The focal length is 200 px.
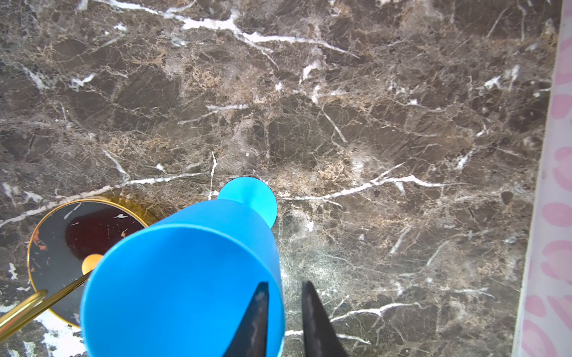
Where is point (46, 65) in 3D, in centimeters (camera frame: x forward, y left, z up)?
(21.8, 25.9, 11.6)

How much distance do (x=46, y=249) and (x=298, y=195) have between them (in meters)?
0.290

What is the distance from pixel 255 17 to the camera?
220 mm

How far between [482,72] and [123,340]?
389mm

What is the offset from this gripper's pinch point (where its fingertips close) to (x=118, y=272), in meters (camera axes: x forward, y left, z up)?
(-0.008, 0.073, 0.012)

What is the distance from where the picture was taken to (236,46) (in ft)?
0.730

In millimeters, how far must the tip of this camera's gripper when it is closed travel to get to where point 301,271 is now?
178

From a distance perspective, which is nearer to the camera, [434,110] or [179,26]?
[179,26]

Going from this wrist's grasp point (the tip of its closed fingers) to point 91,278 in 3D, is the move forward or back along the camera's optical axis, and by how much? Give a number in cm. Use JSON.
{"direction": "back", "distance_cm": 1.8}

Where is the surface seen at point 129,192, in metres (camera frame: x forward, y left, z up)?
(0.239, 0.184, -0.014)

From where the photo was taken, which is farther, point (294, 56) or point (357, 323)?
point (357, 323)

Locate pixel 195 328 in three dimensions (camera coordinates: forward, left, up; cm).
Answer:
(11.4, 5.0, -7.9)

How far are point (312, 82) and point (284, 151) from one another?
0.264 feet

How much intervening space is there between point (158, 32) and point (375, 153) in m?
0.278

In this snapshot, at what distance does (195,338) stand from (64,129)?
0.881 ft

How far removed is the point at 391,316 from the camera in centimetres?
27.5

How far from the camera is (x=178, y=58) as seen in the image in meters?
0.222

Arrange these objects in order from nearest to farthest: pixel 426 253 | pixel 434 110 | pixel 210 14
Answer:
pixel 210 14 < pixel 434 110 < pixel 426 253

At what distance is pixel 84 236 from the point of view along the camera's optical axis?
0.223 meters

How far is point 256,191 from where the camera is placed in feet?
0.792

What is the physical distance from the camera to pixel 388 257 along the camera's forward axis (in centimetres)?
26.3

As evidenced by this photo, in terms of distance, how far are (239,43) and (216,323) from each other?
24.4 centimetres

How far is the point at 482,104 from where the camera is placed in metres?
0.241

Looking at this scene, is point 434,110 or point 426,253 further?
point 426,253

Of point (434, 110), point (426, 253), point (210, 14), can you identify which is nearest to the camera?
point (210, 14)

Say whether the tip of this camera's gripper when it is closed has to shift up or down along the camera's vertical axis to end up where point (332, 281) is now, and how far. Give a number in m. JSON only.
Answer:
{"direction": "down", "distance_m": 0.076}

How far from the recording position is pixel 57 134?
0.746 feet
